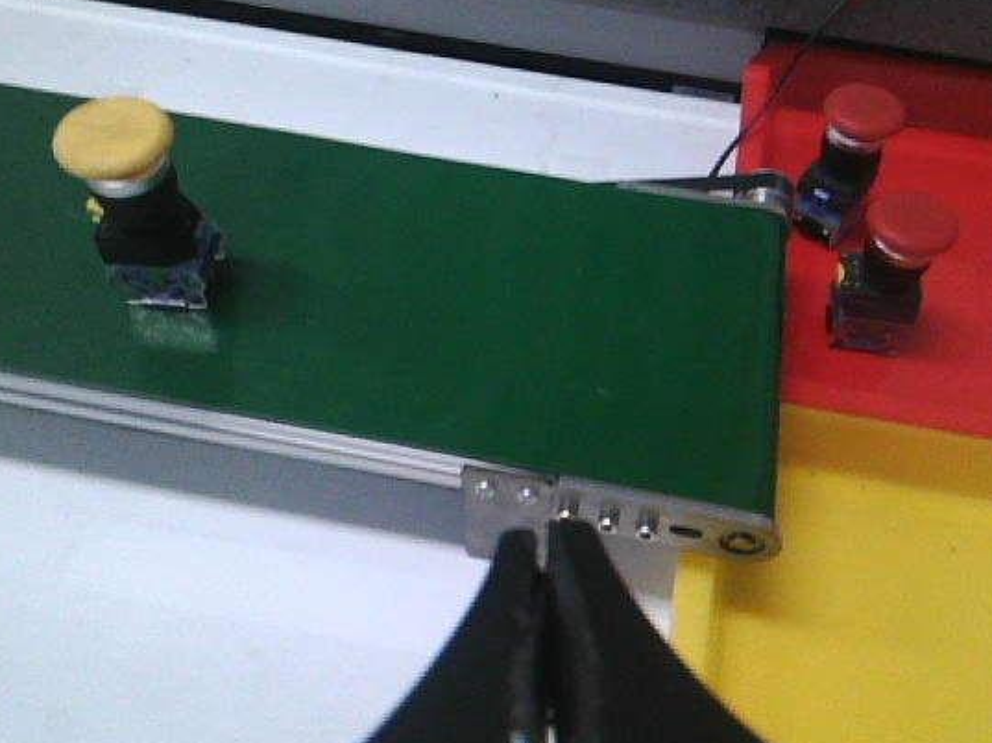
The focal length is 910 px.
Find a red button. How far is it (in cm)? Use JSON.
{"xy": [867, 113], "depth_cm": 43.3}
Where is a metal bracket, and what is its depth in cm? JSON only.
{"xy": [505, 499], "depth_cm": 33.1}
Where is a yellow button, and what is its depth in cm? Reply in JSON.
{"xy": [111, 139], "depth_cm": 30.5}
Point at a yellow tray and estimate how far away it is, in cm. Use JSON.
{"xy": [933, 649], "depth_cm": 35.6}
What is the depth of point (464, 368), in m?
0.345
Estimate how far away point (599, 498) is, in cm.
31.7
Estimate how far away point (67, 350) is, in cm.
34.2
